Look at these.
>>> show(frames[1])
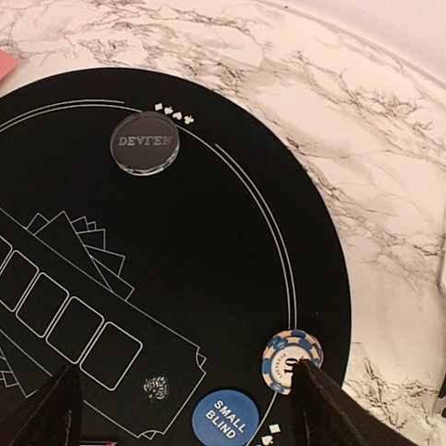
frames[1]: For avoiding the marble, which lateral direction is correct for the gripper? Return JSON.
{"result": "left"}
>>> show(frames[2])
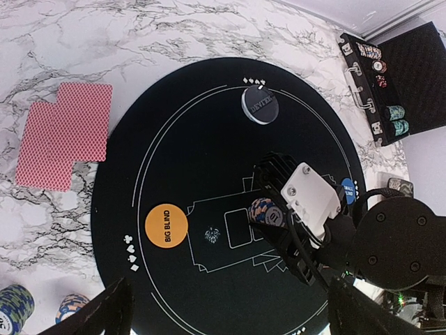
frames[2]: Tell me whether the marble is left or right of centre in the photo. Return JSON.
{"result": "left"}
